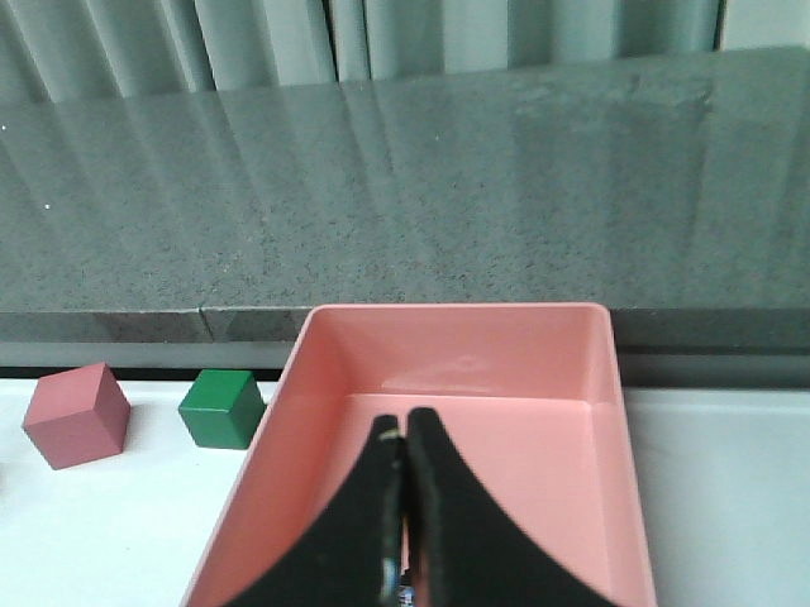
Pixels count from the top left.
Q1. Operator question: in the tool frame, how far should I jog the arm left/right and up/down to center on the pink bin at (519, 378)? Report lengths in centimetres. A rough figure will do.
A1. 10 cm to the right, 18 cm down

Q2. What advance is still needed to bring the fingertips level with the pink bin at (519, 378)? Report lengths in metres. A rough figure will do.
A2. 0.36 m

